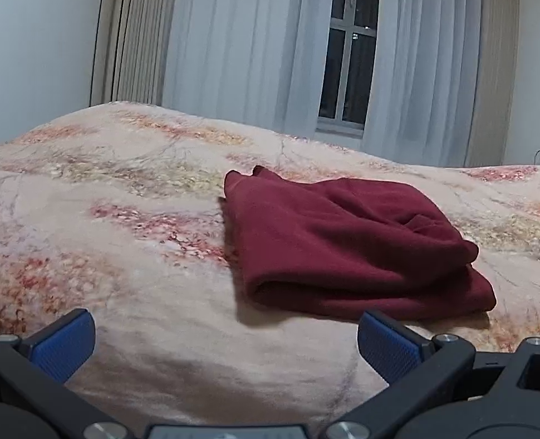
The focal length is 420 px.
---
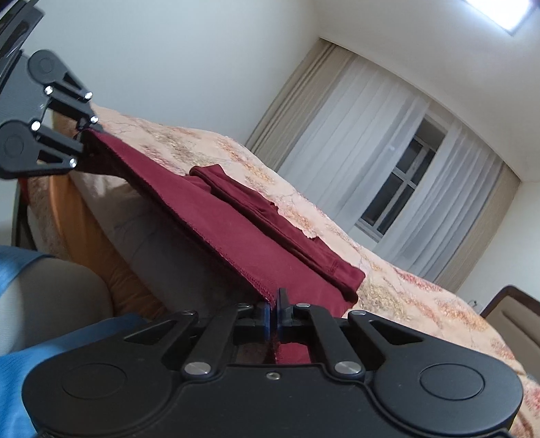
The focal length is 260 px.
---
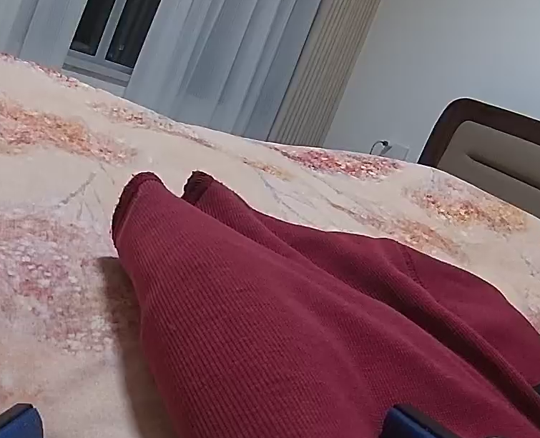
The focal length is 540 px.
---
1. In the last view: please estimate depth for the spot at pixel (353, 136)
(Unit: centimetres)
296.7 centimeters
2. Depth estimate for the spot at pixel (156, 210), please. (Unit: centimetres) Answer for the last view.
22.1 centimeters
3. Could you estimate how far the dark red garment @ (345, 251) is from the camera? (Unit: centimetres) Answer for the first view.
31.5 centimeters
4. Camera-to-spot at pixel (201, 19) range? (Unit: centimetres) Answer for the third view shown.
269.5 centimeters
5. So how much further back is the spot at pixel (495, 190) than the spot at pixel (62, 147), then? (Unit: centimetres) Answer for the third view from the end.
33.5 centimeters
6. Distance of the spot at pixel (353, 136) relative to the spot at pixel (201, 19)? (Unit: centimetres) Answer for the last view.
105.2 centimeters
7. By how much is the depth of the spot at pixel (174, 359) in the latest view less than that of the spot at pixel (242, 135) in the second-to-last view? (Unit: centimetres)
285.4 centimeters
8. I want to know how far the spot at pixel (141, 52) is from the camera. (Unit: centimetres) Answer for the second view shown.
122.6 centimeters
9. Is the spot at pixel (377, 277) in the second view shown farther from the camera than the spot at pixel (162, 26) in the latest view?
No
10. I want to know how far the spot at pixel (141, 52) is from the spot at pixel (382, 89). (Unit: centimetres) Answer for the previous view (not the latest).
271.2 centimeters
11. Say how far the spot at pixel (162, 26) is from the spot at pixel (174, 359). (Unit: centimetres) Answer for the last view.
272.4 centimeters
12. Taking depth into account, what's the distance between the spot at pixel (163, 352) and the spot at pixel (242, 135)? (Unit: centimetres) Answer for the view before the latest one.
314.3 centimeters
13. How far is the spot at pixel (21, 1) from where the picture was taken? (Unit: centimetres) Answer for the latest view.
223.1 centimeters
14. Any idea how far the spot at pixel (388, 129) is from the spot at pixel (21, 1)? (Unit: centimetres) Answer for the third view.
196.4 centimeters
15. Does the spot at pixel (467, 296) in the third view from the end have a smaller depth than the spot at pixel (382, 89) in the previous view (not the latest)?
Yes
